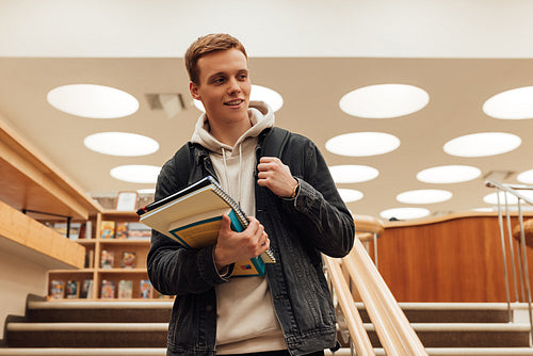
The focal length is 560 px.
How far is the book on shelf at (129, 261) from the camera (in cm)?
736.3
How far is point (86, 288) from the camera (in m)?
7.074
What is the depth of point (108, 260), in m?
7.293
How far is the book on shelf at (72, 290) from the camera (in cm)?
699.2
